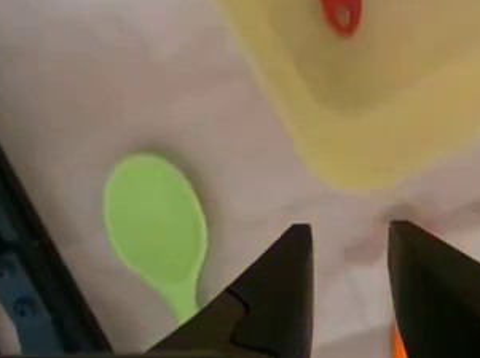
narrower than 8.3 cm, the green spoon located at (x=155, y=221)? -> Yes
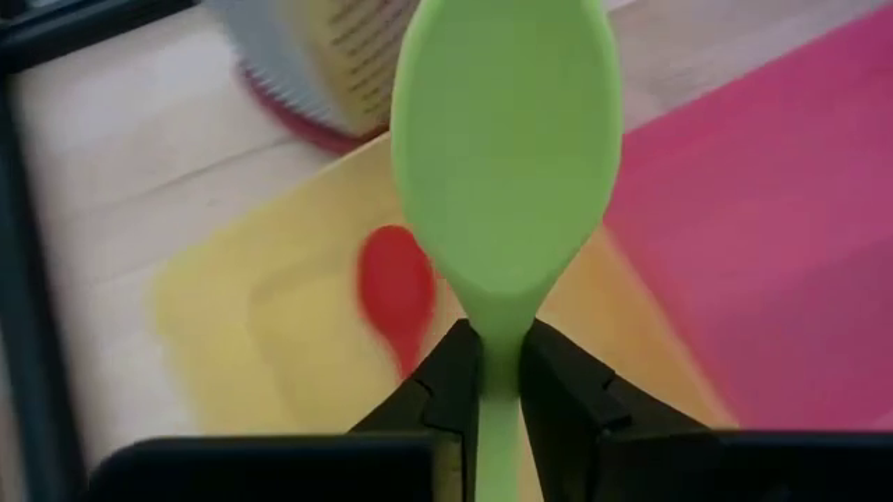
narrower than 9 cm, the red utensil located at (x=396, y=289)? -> Yes
